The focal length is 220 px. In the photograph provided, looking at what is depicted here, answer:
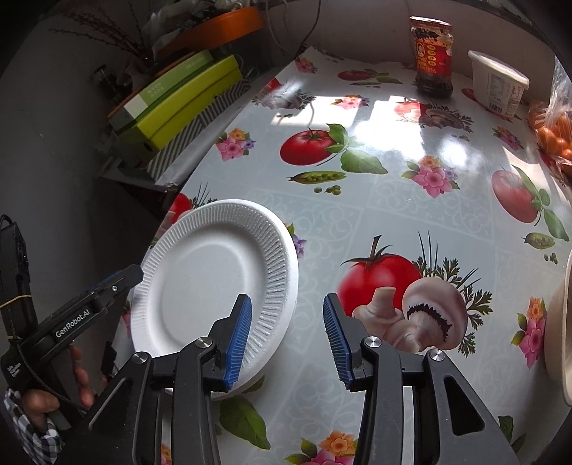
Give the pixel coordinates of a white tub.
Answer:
[497,86]

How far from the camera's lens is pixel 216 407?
0.439ft

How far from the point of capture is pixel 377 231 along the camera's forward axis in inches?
6.43

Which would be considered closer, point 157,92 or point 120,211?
point 157,92

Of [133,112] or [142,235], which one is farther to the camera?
[142,235]

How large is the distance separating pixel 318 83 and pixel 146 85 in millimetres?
361

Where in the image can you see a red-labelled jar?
(433, 57)

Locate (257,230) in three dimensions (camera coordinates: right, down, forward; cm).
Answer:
(-2.2, -1.0, 17.2)

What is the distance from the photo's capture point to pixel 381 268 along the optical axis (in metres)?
0.15

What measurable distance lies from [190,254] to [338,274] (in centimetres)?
13.8

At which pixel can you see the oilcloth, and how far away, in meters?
(393, 200), 0.170 meters

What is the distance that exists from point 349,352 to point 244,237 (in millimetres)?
130

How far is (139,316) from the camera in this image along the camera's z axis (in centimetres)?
17.1

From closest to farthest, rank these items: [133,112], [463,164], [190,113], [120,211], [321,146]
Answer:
[463,164]
[321,146]
[133,112]
[190,113]
[120,211]

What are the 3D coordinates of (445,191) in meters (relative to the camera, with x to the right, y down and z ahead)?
(0.144, -0.047, 0.157)

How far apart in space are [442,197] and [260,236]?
163 mm

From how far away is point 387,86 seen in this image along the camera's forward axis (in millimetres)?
270

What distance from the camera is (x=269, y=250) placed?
0.16 metres

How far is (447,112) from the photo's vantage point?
0.20 metres

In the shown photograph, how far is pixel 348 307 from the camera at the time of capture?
14.4cm
